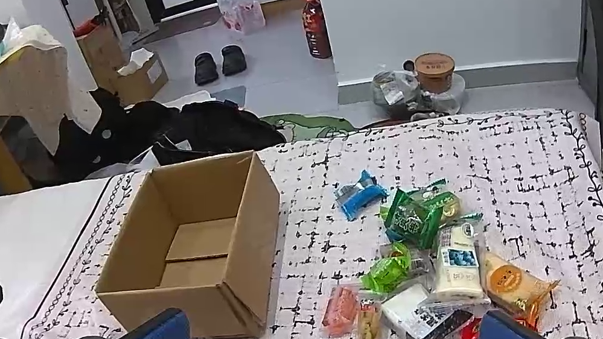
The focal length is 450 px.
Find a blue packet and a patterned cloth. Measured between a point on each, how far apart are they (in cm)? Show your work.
Blue packet: at (365, 191), depth ~ 54.1 cm
Patterned cloth: at (556, 216), depth ~ 46.1 cm
Offset across the image ~ 21.3 cm
Depth offset = 54.1 - 46.1 = 8.0 cm
Straight-line distance = sqrt(offset across the image**2 + depth offset**2) = sqrt(21.3**2 + 8.0**2) = 22.8 cm
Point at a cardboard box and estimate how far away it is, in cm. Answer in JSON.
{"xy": [194, 245], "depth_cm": 56.7}
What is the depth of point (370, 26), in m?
1.490
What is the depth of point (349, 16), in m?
1.473
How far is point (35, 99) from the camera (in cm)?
117.9
